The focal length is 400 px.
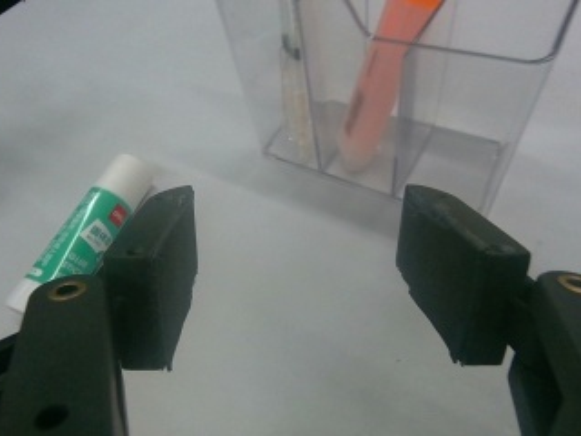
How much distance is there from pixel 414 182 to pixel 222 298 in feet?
0.347

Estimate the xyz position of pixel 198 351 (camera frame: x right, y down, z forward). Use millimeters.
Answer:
(-40, 59, 171)

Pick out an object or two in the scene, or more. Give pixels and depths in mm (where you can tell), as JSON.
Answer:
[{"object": "clear organizer", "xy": [467, 117]}, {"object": "glue stick", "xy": [89, 233], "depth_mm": 193}, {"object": "orange highlighter", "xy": [376, 89], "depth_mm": 156}, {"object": "thin clear pen", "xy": [291, 82]}]

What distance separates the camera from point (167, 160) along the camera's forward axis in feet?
0.811

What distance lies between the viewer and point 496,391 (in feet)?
0.485

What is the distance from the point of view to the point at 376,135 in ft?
0.576

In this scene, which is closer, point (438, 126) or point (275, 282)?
point (438, 126)

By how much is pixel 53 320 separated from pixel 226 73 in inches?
10.50

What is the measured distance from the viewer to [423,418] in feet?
0.477

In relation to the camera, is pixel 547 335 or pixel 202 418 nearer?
pixel 547 335

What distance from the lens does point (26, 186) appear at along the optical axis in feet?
0.829

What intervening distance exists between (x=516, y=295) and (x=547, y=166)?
0.528ft

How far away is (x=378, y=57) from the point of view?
144mm

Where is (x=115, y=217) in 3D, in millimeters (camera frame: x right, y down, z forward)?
(-92, 0, 203)

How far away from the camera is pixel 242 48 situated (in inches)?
6.91

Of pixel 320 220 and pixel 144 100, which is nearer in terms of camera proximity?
pixel 320 220

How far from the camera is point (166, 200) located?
9.1 cm

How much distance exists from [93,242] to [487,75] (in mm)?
184
